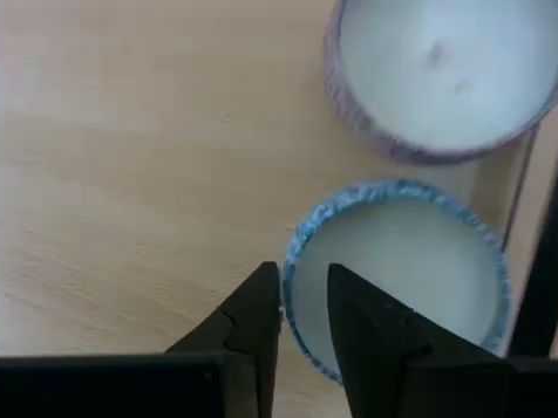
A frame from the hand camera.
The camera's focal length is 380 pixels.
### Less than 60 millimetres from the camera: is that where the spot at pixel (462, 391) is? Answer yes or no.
Yes

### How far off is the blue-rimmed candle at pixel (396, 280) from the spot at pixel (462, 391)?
63 millimetres

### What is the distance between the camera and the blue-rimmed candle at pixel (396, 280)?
107 millimetres

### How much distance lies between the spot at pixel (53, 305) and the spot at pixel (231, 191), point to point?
96 millimetres

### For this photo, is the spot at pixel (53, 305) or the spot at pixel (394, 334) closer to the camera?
The spot at pixel (394, 334)

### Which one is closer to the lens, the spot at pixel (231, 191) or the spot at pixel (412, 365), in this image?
The spot at pixel (412, 365)

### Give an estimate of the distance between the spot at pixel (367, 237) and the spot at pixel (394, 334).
43 millimetres

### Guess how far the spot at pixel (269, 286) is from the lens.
87 millimetres

